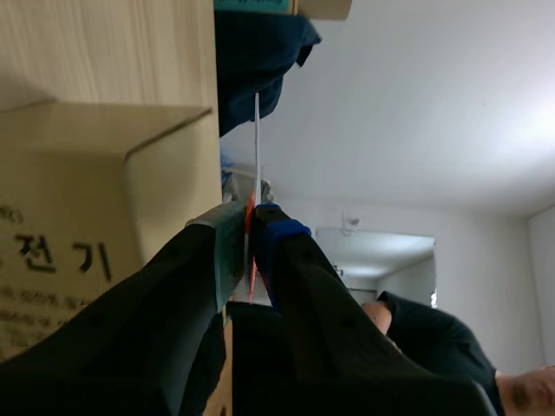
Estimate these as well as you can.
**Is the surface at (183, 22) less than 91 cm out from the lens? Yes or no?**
yes

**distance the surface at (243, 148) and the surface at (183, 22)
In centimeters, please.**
Approximately 162.5 cm.

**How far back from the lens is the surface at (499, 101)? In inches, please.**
Its depth is about 52.7 in.

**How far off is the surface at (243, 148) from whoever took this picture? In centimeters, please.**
Maybe 200.5 cm.

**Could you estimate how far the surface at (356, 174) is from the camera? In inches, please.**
I'd say 83.7 in.

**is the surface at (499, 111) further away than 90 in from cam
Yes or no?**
no

